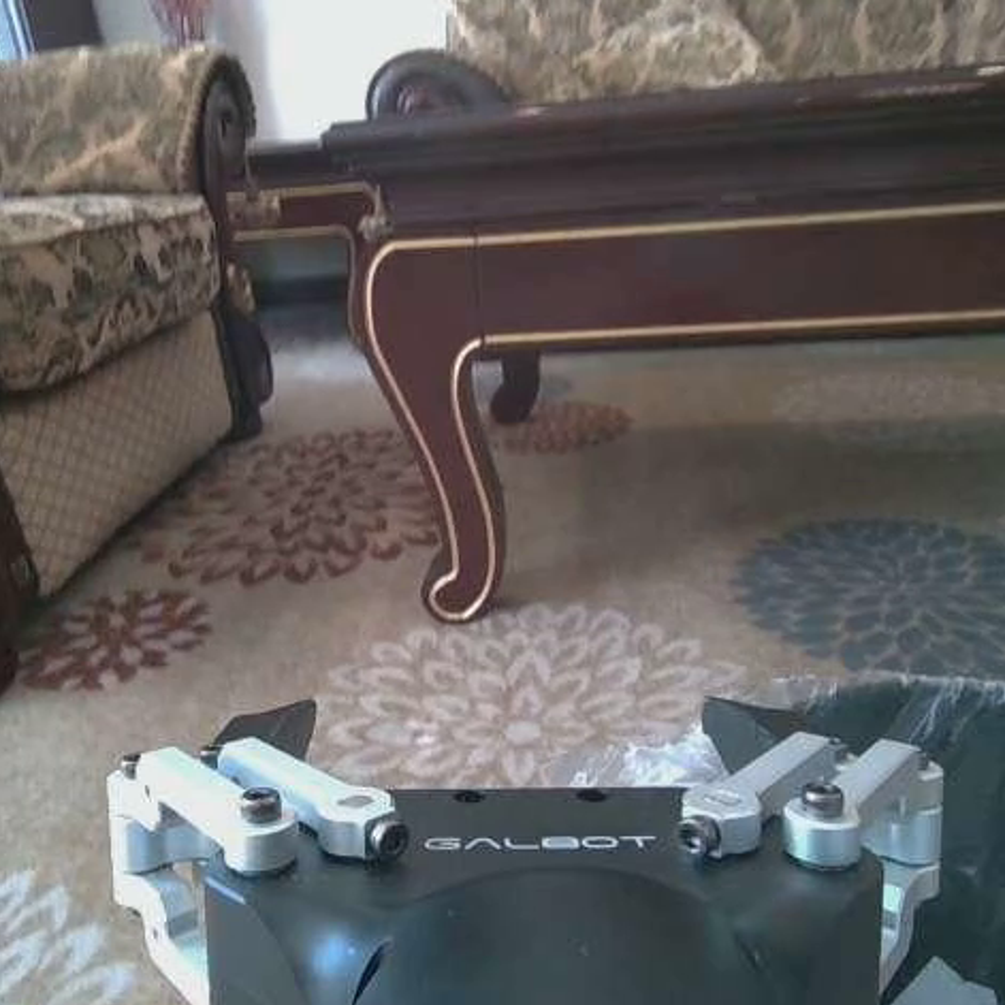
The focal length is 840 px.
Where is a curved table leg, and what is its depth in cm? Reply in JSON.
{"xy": [419, 289], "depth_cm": 78.9}
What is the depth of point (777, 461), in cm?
129.7
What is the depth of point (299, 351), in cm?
220.8
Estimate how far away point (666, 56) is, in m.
2.032
